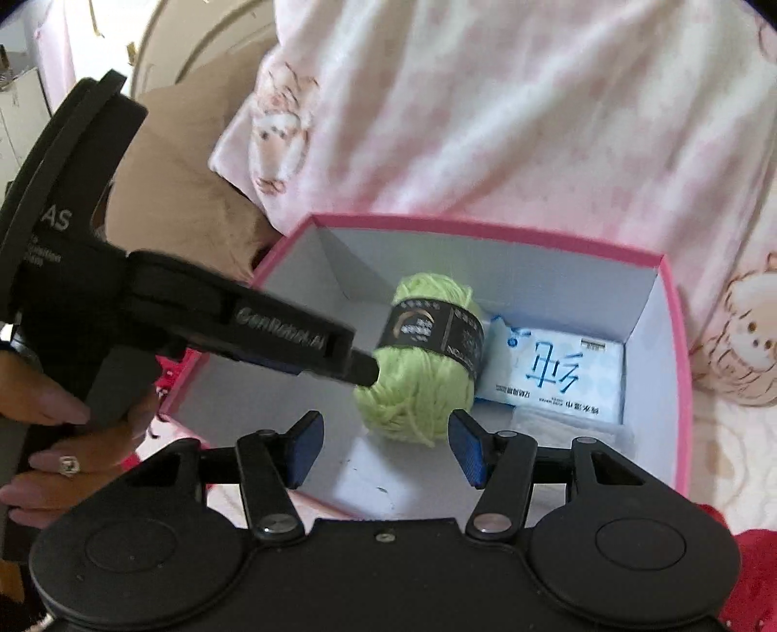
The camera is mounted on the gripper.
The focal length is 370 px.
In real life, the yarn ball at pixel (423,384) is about 11.7 cm long.
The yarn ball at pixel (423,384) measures 7.0 cm across.
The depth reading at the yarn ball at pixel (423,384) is 21.7 cm.
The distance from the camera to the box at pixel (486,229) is 23.5 cm.
